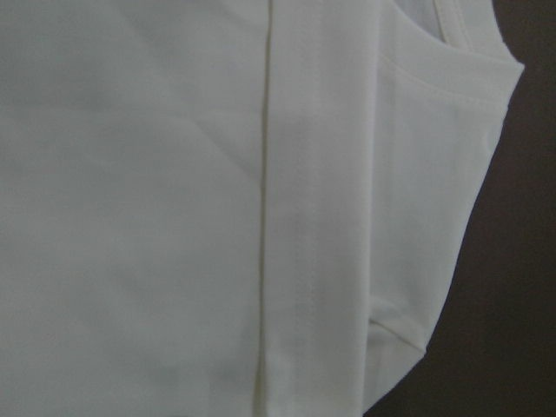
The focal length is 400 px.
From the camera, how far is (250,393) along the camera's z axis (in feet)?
0.521

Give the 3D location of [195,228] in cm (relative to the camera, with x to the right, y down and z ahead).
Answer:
(-3.2, 0.8, 15.5)

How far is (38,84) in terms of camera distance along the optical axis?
0.472 ft

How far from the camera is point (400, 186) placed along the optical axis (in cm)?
17.1

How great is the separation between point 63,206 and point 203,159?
0.053 m

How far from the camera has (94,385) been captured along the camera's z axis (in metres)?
0.147

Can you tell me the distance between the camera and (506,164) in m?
0.183

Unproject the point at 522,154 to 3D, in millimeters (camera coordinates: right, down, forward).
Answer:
(112, -24, 185)

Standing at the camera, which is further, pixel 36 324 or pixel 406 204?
pixel 406 204

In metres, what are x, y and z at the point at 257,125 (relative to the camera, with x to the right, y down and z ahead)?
(-0.009, -0.032, 0.160)

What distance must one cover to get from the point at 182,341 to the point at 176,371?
0.037ft

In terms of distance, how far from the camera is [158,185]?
5.99 inches

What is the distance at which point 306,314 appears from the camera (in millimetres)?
163

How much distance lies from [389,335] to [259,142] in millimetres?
98

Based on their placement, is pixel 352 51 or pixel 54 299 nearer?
pixel 54 299

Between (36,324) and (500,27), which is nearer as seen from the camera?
(36,324)

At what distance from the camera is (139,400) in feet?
0.493

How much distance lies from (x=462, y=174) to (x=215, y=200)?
10.9cm

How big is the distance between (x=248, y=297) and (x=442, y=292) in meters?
0.085

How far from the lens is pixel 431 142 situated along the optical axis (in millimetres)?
174

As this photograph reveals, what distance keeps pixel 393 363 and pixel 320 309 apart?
41 millimetres
